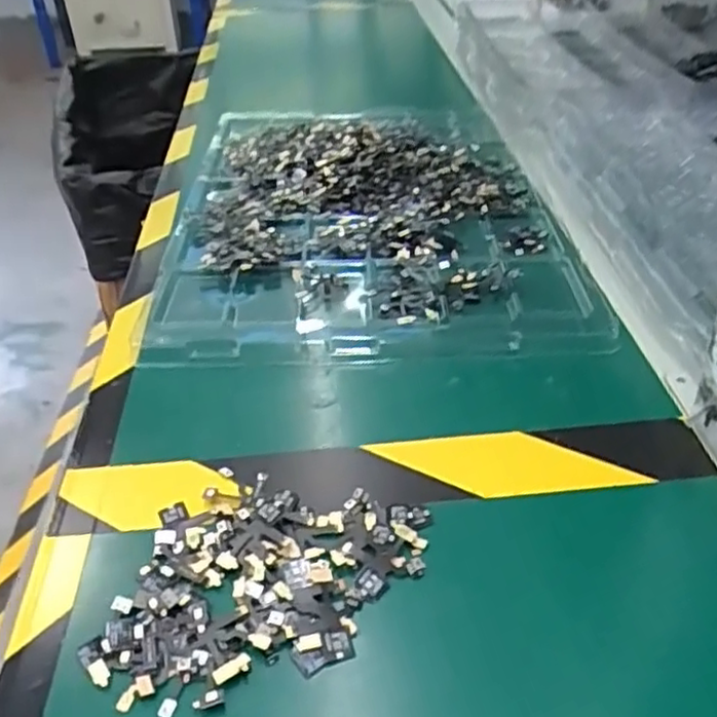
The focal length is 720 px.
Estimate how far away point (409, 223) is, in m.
0.516
